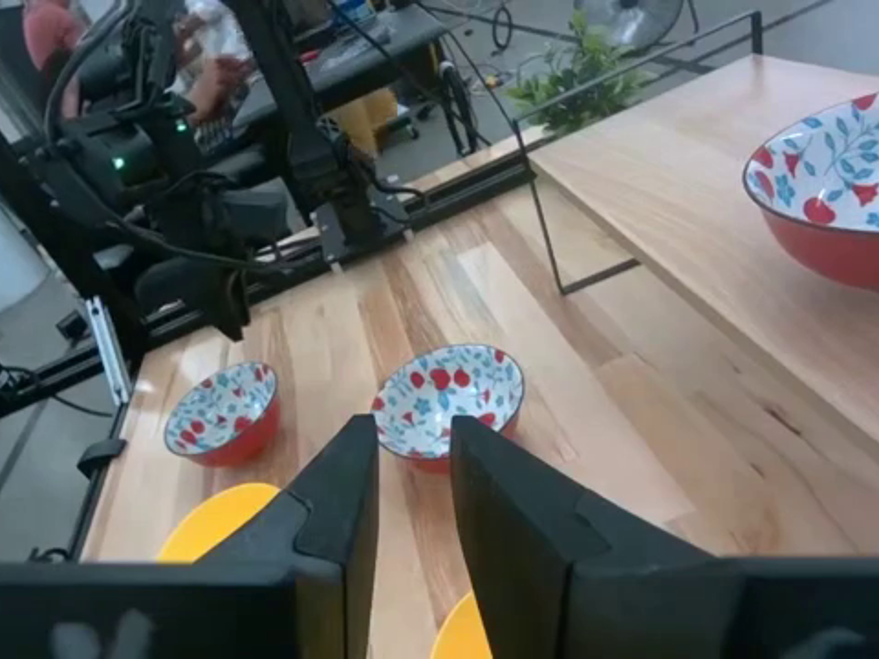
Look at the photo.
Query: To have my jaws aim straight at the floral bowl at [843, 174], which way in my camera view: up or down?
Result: up
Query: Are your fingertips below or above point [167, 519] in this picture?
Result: above
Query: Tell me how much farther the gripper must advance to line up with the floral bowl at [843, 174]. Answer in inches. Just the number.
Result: 7.3
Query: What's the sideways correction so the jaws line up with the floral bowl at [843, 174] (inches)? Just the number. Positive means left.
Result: -8.5
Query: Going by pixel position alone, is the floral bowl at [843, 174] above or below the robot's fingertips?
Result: above
